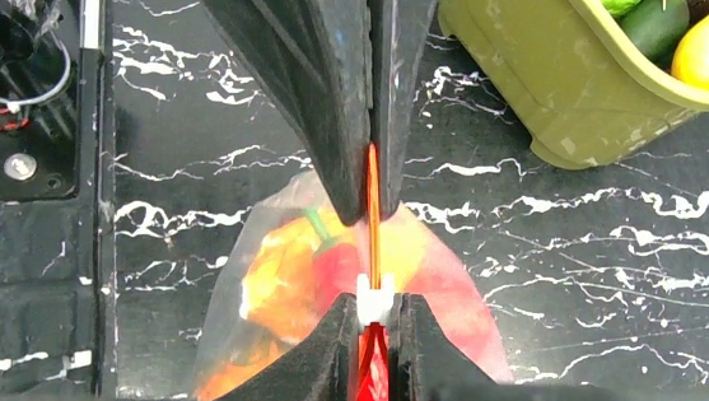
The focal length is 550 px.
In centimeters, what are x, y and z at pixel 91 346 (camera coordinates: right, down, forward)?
(-17.9, 10.1, 38.8)

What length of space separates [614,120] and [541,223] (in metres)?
0.12

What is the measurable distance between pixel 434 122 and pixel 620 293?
0.735ft

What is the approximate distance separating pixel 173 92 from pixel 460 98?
24.4cm

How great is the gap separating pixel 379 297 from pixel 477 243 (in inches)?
13.26

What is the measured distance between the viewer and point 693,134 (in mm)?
540

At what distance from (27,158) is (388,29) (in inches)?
14.76

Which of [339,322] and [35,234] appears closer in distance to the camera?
[339,322]

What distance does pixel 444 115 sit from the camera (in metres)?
0.50

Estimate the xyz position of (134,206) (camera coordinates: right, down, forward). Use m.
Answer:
(-0.161, 0.006, 0.425)

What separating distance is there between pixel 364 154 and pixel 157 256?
1.040 ft

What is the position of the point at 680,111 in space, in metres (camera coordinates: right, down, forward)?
(0.225, -0.062, 0.364)

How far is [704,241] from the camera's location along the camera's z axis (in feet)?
1.63

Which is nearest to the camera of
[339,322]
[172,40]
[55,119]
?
[339,322]

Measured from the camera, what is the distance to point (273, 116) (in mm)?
469

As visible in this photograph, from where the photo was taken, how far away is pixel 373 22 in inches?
5.02

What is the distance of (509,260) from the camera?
45.7 centimetres

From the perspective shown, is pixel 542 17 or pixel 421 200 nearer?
pixel 542 17

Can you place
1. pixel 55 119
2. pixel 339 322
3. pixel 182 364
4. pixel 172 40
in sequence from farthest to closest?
pixel 172 40
pixel 55 119
pixel 182 364
pixel 339 322

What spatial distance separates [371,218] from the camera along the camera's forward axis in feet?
0.46

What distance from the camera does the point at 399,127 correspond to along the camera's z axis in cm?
13.7

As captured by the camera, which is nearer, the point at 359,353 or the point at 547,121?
the point at 359,353

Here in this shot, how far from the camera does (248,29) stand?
0.16m
